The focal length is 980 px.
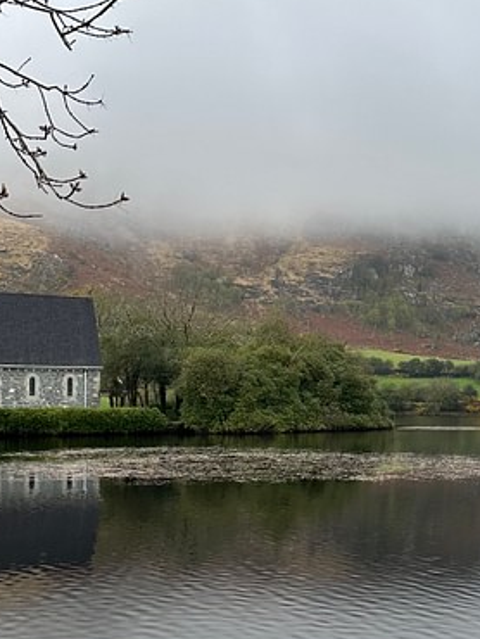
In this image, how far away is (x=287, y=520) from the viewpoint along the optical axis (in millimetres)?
26448

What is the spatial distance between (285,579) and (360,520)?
7942 millimetres

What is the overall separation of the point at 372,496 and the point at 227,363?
33039 mm

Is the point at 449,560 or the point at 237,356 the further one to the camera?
the point at 237,356

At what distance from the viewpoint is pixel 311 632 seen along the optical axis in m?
15.0

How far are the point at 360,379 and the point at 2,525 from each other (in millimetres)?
47752

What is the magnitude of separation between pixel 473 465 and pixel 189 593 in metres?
27.7

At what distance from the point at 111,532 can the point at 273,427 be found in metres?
41.6

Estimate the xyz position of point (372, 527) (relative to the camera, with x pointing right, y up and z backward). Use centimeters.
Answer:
(348, -549, -2540)

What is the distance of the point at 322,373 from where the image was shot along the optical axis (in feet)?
228

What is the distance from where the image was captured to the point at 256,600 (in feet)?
56.3

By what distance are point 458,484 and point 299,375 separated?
107 feet

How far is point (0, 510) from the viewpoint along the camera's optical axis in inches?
1109

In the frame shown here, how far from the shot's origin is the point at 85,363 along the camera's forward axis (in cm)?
6906

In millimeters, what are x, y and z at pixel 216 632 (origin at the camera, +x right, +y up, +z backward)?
(-368, -4874, -14972)

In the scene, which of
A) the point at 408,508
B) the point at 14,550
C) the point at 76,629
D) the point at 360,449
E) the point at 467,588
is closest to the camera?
the point at 76,629

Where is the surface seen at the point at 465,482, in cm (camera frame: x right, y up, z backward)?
(839, -608, -3583)

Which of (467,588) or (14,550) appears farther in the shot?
(14,550)

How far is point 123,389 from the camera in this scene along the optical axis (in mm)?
78815

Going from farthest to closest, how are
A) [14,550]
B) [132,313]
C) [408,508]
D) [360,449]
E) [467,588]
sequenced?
[132,313] > [360,449] > [408,508] > [14,550] > [467,588]

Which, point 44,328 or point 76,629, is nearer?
point 76,629

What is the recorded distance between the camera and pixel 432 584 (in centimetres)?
1857

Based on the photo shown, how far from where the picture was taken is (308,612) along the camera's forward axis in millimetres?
16353
